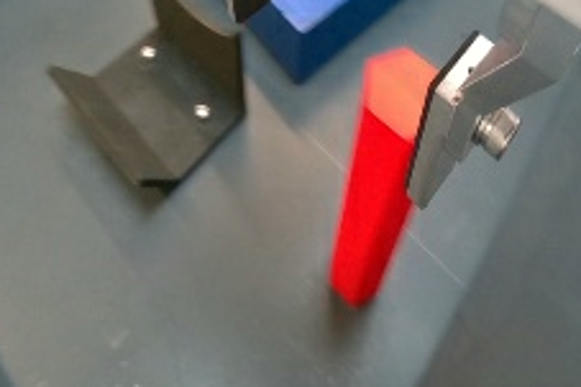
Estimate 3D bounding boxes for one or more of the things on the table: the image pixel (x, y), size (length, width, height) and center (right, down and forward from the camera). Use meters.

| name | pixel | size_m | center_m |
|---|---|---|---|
| red hexagonal block | [374, 211] | [0.040, 0.033, 0.150] | [0.046, 0.001, 0.234] |

